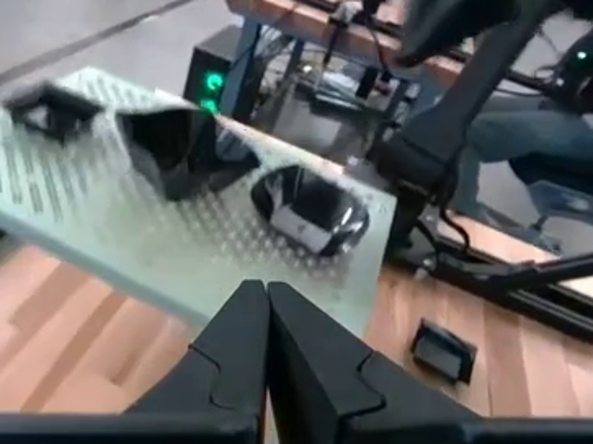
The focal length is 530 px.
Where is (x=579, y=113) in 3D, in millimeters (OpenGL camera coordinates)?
(990, 386, -2011)

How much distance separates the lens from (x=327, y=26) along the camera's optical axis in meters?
1.631

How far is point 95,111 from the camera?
413mm

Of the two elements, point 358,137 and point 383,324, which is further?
point 358,137

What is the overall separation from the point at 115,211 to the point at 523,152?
2.075m

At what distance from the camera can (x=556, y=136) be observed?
206.4 centimetres

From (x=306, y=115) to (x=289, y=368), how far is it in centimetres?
295.1

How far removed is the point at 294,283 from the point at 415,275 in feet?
1.197

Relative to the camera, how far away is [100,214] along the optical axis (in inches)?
13.31

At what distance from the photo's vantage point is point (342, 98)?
2.944 meters

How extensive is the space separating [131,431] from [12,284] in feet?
1.596

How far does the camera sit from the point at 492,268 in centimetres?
69.1

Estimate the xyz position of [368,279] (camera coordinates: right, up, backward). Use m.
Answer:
(0.048, -0.040, -0.379)

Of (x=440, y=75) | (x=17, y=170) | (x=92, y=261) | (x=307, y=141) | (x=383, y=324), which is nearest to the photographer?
(x=92, y=261)

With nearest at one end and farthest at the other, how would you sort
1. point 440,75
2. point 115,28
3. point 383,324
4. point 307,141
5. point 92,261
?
point 92,261 → point 383,324 → point 440,75 → point 307,141 → point 115,28

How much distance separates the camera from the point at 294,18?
163.9cm

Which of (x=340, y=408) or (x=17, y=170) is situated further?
(x=17, y=170)

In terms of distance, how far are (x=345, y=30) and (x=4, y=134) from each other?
1409mm

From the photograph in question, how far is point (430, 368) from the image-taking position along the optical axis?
557mm

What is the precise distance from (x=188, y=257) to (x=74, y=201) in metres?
0.087

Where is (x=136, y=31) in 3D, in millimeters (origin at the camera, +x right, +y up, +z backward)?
(-1107, 1318, -3532)

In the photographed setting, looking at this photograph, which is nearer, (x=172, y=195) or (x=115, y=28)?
(x=172, y=195)

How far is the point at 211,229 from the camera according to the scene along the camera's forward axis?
36.6 cm
